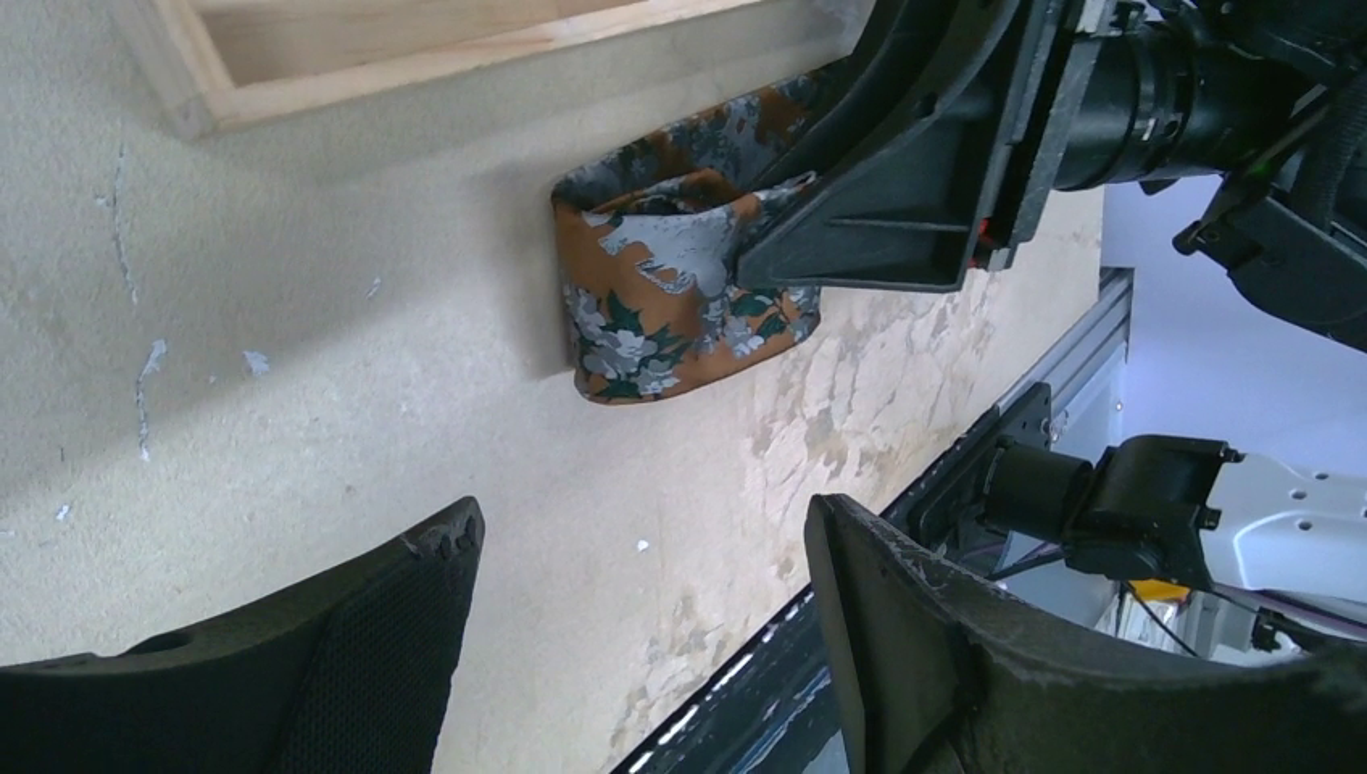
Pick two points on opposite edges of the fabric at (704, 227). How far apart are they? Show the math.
Physical size: about 9.3 cm
Edges: (666, 128), (756, 362)
Size in the image = sqrt((756 - 666)^2 + (362 - 128)^2) = 251 px
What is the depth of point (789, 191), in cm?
23.2
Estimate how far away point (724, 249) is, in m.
0.22
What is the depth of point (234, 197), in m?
0.17
